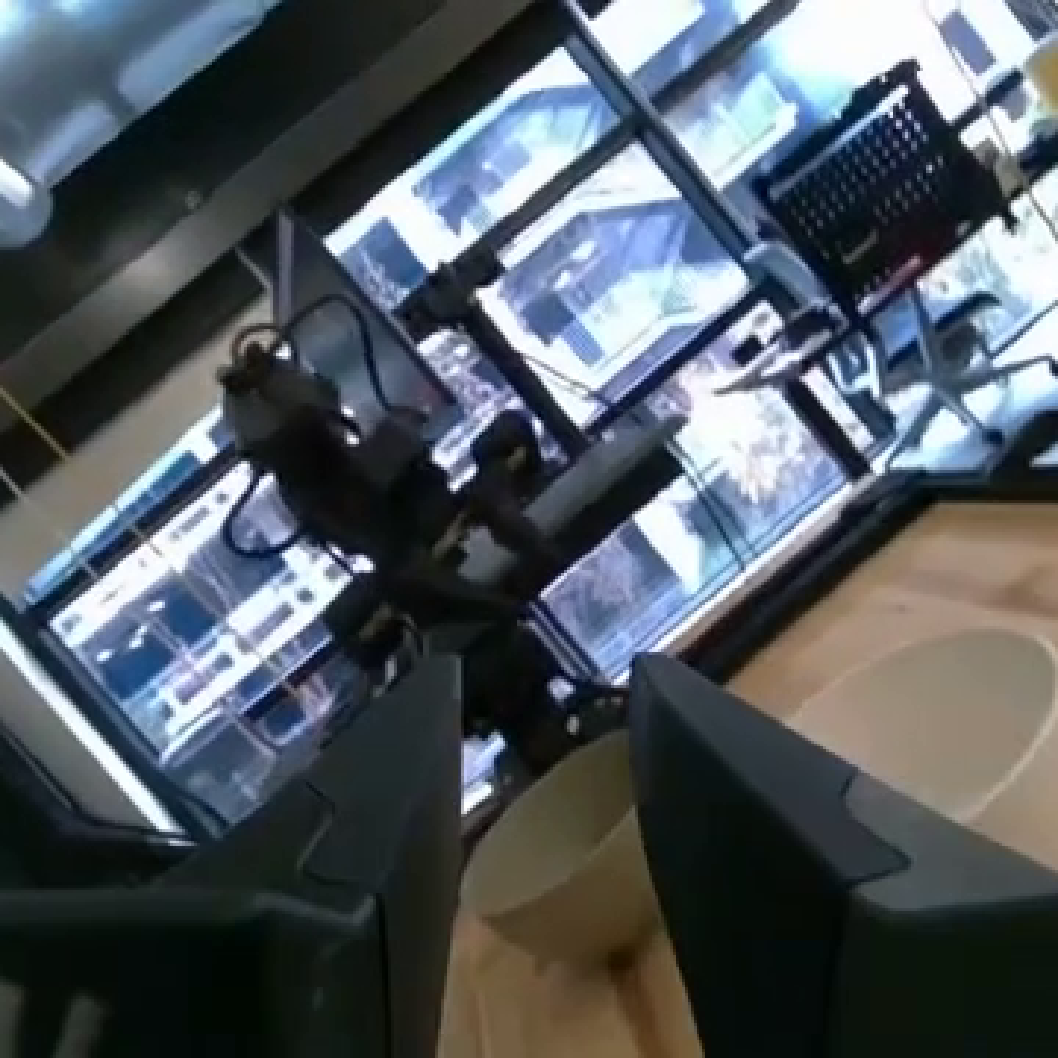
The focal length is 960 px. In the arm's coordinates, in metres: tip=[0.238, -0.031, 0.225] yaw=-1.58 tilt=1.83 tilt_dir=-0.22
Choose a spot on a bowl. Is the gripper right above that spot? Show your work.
Bowl: pixel (953, 718)
Spot straight below the gripper: below the image
Error right in the image ≈ 0.121 m
Error up in the image ≈ 0.321 m
Image right, in the arm's axes = (cos(yaw), sin(yaw)) = (cos(-1.58), sin(-1.58)) = (-0.009, -1.000)
Image up, in the arm's axes = (-sin(yaw), cos(yaw)) = (1.000, -0.009)
Move = error right × image right + error up × image up = 0.121 × (-0.009, -1.000) + 0.321 × (1.000, -0.009) = (0.320, -0.124) m
Goal = tip + move = (0.238, -0.031) + (0.320, -0.124) = (0.558, -0.155) m
Length of the move = √(0.320² + (-0.124)²) = 0.343 m
Lined up (within 0.02 m)? 0.343 ≥ 0.02, so no
